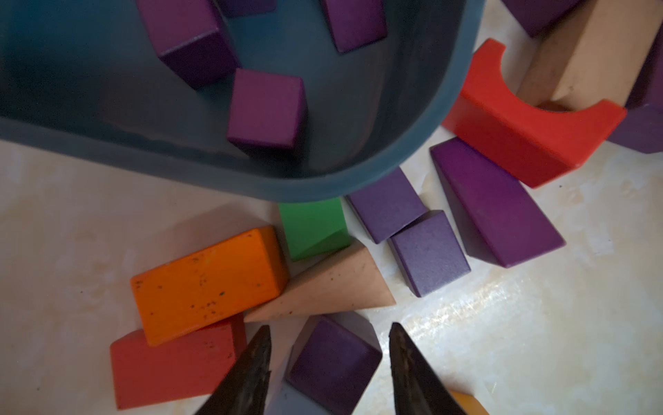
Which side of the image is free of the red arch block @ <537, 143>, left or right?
left
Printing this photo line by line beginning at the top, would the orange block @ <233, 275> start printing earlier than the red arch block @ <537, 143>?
no
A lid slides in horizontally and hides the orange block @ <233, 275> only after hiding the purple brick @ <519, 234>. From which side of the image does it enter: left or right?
right
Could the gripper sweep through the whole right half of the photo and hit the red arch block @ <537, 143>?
yes
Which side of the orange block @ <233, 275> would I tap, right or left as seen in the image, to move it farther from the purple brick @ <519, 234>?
right
